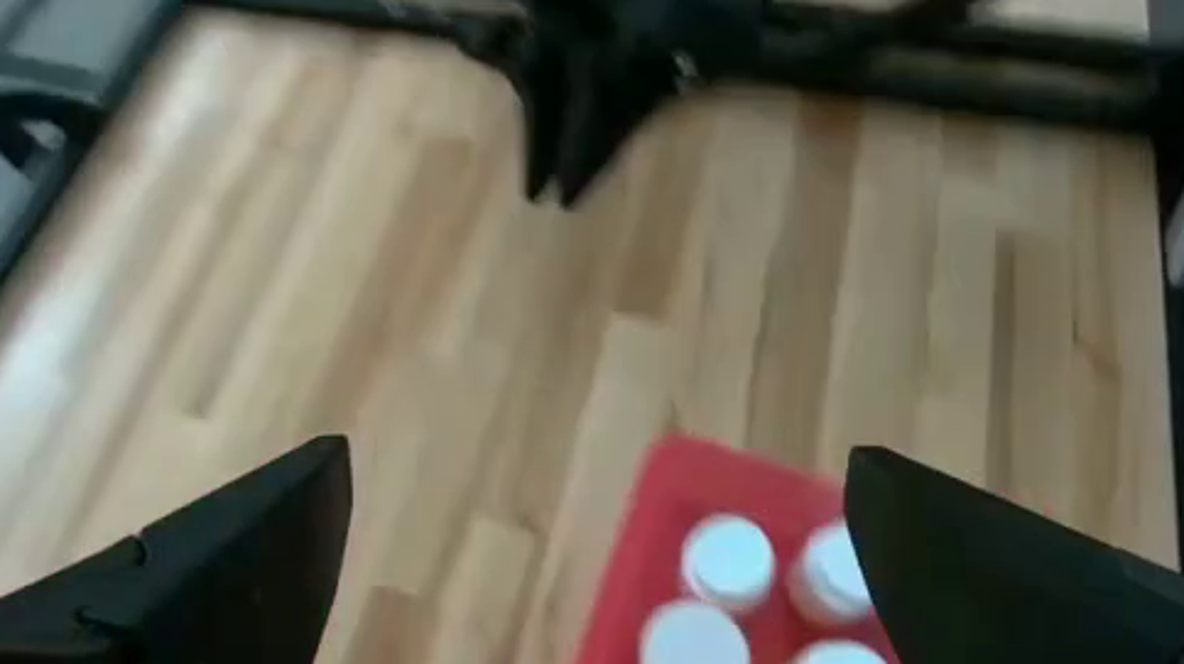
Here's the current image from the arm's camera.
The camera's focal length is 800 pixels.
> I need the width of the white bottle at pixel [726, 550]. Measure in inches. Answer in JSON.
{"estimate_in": 1.6}
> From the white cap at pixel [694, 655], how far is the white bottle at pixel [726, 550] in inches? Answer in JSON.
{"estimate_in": 1.9}
